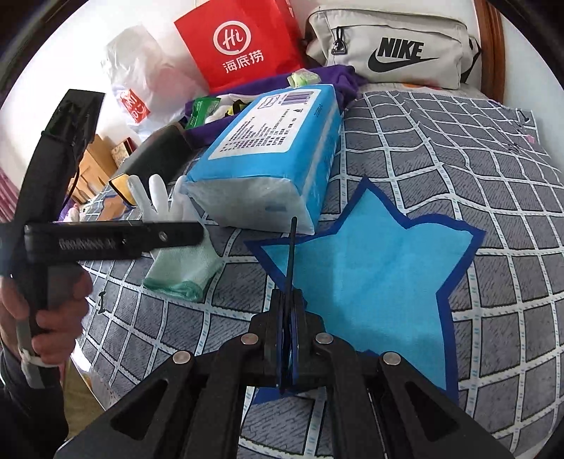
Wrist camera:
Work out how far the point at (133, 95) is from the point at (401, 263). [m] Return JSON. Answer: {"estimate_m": 0.595}
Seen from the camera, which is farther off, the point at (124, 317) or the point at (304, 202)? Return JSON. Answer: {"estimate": "point at (124, 317)"}
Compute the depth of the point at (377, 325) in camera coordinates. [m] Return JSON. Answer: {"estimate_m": 0.101}
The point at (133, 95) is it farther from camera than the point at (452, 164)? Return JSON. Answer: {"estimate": true}
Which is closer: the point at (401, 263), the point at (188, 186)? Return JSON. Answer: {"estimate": "point at (401, 263)"}
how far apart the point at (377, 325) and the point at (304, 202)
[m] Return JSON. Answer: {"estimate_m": 0.080}
